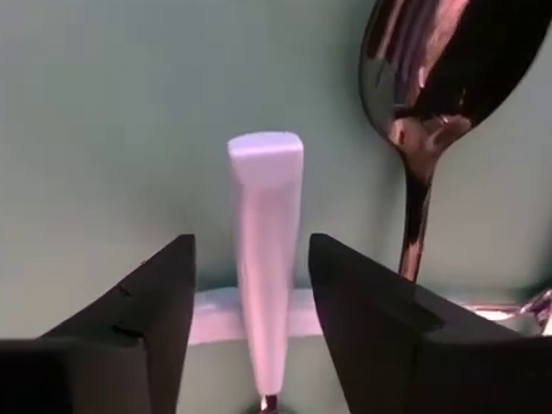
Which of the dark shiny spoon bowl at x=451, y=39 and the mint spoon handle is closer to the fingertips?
mint spoon handle
